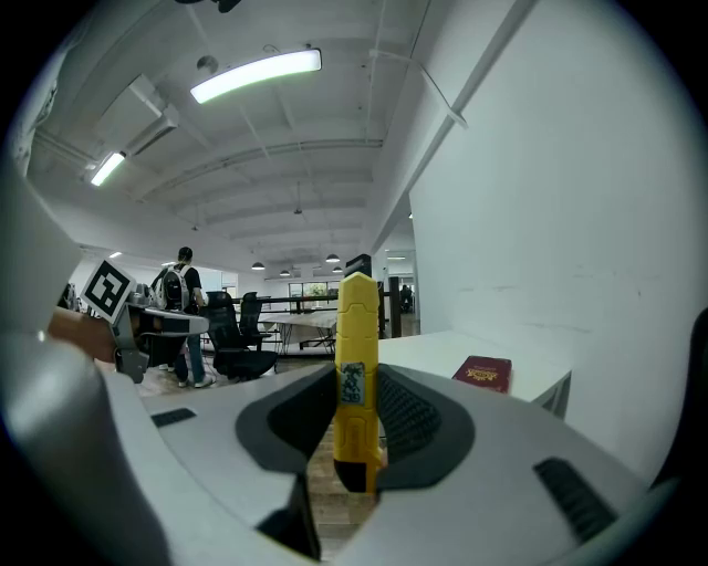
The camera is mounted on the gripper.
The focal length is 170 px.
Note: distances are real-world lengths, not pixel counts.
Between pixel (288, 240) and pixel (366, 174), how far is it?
4.13 meters

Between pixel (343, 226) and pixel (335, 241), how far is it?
0.69 meters

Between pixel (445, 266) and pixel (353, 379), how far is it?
1.28 meters

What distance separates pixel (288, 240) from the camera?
6.25 meters

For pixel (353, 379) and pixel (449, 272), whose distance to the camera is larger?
pixel (449, 272)

